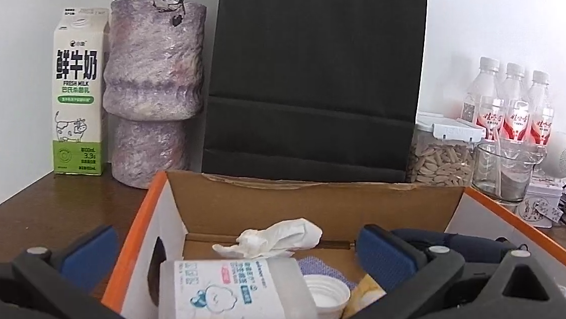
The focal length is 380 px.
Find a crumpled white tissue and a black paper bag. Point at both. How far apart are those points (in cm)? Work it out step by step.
Crumpled white tissue: at (277, 237), depth: about 32.3 cm
Black paper bag: at (312, 60), depth: about 43.7 cm
Gap across the image: about 18.8 cm
Depth gap = 43.7 - 32.3 = 11.4 cm
Total distance = sqrt(gap across the image^2 + depth gap^2) = sqrt(18.8^2 + 11.4^2) = 22.0 cm
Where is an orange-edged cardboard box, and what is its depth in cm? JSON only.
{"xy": [139, 226], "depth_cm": 23.4}
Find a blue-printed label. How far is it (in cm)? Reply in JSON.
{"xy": [236, 293], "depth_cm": 19.2}
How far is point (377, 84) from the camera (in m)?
0.428
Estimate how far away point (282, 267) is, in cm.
21.8
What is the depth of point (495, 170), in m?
0.418
